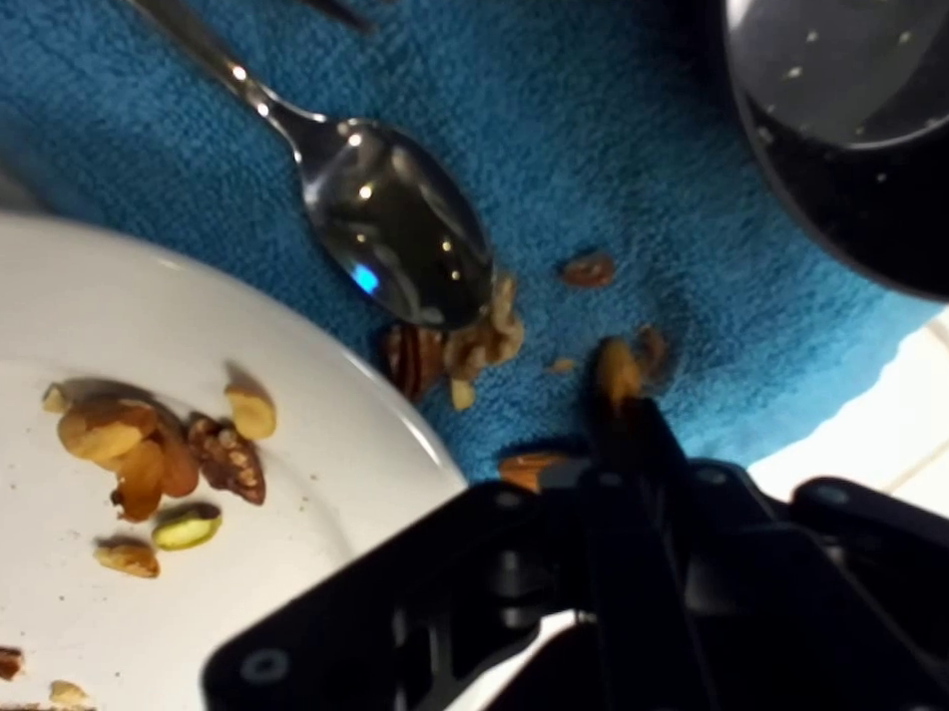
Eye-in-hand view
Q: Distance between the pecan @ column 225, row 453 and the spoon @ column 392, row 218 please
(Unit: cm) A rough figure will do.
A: My estimate is 6 cm.
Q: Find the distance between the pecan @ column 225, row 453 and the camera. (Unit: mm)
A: Somewhere near 162 mm.
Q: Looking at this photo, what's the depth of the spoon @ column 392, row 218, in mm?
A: Its depth is about 147 mm.
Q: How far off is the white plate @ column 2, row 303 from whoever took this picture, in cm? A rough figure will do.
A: Its depth is about 14 cm.
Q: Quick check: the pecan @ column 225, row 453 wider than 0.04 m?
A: No
